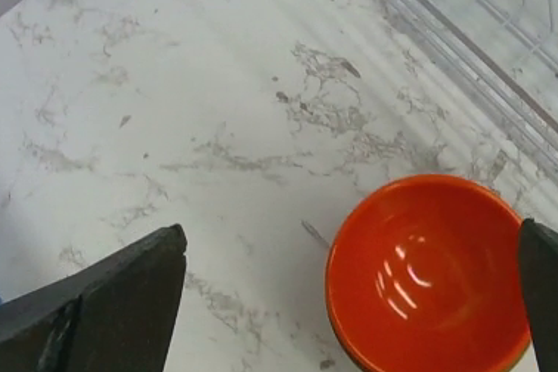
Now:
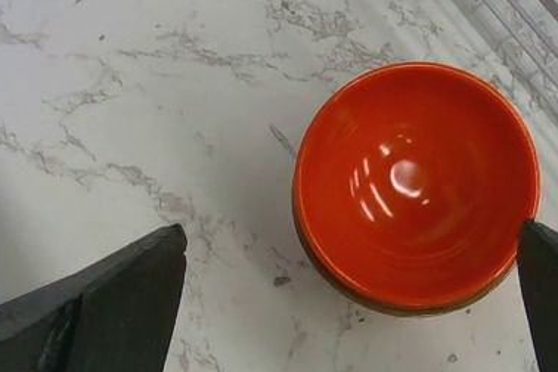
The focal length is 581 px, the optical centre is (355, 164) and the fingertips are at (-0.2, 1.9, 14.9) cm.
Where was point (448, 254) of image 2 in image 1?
[467, 340]
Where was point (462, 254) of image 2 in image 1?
[481, 339]
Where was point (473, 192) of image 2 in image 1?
[484, 283]
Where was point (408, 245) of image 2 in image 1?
[430, 334]
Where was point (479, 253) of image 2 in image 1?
[495, 337]
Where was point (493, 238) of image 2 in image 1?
[507, 323]
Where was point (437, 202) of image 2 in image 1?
[454, 293]
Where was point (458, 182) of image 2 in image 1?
[470, 274]
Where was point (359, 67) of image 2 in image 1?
[376, 157]
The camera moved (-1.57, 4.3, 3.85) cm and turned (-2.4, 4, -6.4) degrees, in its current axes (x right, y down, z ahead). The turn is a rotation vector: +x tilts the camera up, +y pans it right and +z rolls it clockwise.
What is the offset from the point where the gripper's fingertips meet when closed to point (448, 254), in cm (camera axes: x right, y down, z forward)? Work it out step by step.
Same point in image 1: (467, 340)
Lens distortion: small
Without the rotation = (467, 340) rotated by (2.4, -4, 6.4) degrees = (406, 321)
Disparity in y = 321 - 254 = 67 px
Pixels from centre = 321 - 164 = 157 px
Depth = (focal length × move down - pixels from centre × move ahead) / disparity = (581 × 4.3 - 157 × 3.85) / 67 = (2498.3 - 604.45) / 67 = 1893.85 / 67 = 28.3 cm
Right of the camera = (x - centre x) × depth / focal length = (448 - 355) × 28.3 / 581 = 4.5 cm
Down from the camera = (y - centre y) × depth / focal length = (254 - 164) × 28.3 / 581 = 4.4 cm
Offset = (right, down, depth) - fingertips = (4.5, 4.4, 28.3) - (-0.2, 1.9, 14.9) = (4.7, 2.5, 13.4) cm
Between the fingers? no
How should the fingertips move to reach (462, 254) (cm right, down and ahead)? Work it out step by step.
Same point in image 1: (481, 339)
Lens distortion: small
Without the rotation = (481, 339) rotated by (2.4, -4, 6.4) degrees = (420, 321)
Disparity in y = 321 - 254 = 67 px
Pixels from centre = 321 - 164 = 157 px
Depth = (focal length × move down - pixels from centre × move ahead) / disparity = (581 × 4.3 - 157 × 3.85) / 67 = (2498.3 - 604.45) / 67 = 1893.85 / 67 = 28.3 cm
Right of the camera = (x - centre x) × depth / focal length = (462 - 355) × 28.3 / 581 = 5.2 cm
Down from the camera = (y - centre y) × depth / focal length = (254 - 164) × 28.3 / 581 = 4.4 cm
Offset = (right, down, depth) - fingertips = (5.2, 4.4, 28.3) - (-0.2, 1.9, 14.9) = (5.4, 2.5, 13.4) cm
Between the fingers? no
